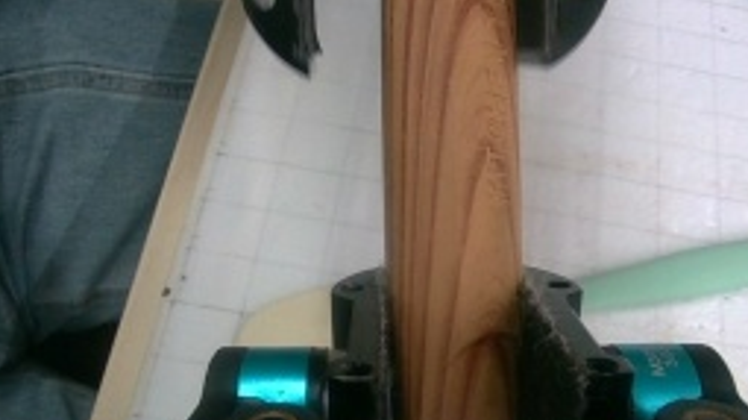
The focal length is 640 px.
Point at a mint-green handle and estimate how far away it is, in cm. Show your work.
Pixel: (720, 268)
Endpoints: (692, 249), (701, 295)
Size in the image = √((701 − 692)² + (295 − 249)²) = 47 px
True size ≈ 1.7 cm
Depth = focal length × true size / size in the image = 640 × 1.7 / 47 = 23.1 cm
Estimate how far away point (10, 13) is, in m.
0.310
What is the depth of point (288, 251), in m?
0.224
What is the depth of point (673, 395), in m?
0.074
